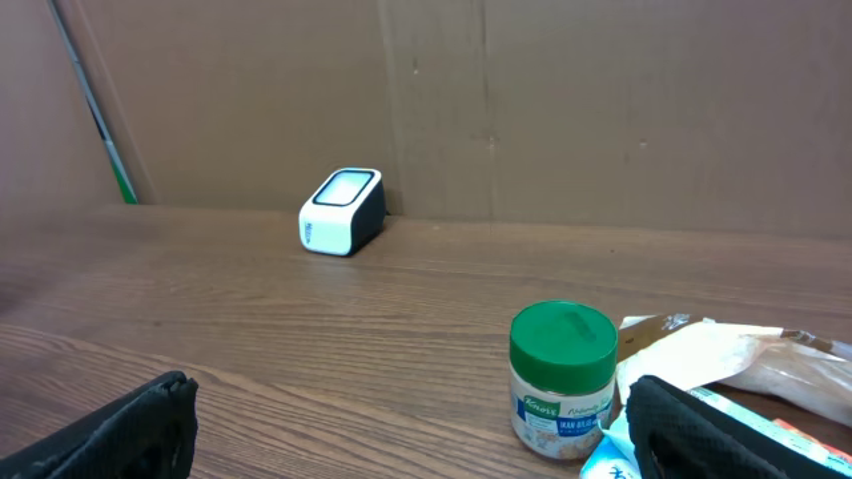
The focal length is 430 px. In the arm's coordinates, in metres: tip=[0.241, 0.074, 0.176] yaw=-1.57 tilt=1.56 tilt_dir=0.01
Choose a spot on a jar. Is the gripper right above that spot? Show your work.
Jar: pixel (563, 337)
Going straight down, the gripper lands: below the picture
Gap right in the picture ≈ 0.075 m
Gap up in the picture ≈ 0.144 m
Picture right, in the arm's axes = (cos(yaw), sin(yaw)) = (cos(-1.57), sin(-1.57)) = (0.001, -1.000)
Picture up, in the arm's axes = (-sin(yaw), cos(yaw)) = (1.000, 0.001)
Move = gap right × picture right + gap up × picture up = 0.075 × (0.001, -1.000) + 0.144 × (1.000, 0.001) = (0.144, -0.075) m
Goal = tip + move = (0.241, 0.074) + (0.144, -0.075) = (0.385, -0.001) m
Length of the move = √(0.144² + (-0.075)²) = 0.162 m
Lined up (within 0.02 m)? 0.162 ≥ 0.02, so no
